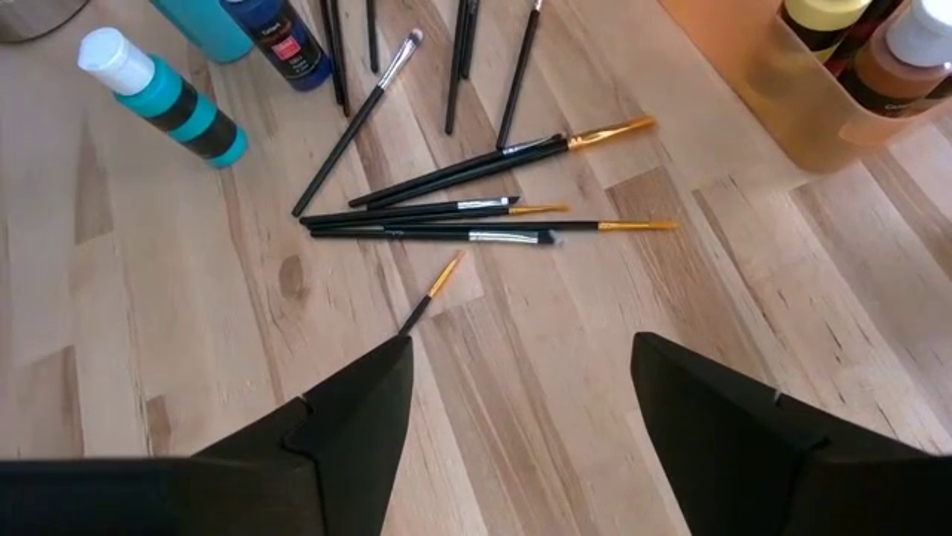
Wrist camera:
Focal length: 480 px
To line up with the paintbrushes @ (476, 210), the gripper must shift left.
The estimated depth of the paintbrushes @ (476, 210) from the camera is 11.5 inches.
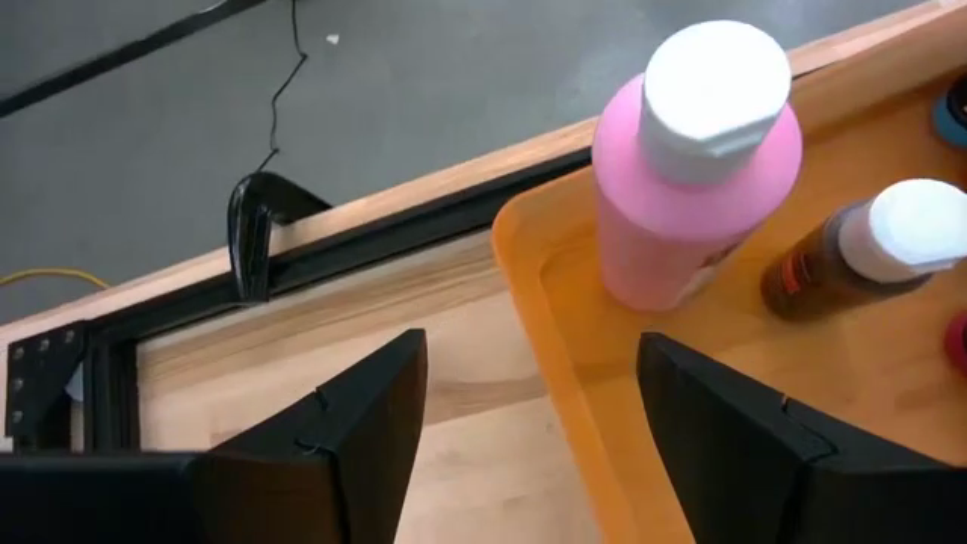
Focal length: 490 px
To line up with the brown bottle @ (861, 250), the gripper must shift right.
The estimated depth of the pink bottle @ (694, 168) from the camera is 4.1 inches.
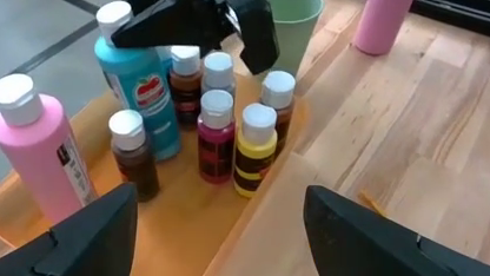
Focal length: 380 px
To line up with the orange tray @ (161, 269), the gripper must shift left.
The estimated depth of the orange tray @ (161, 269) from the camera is 12.9 inches.
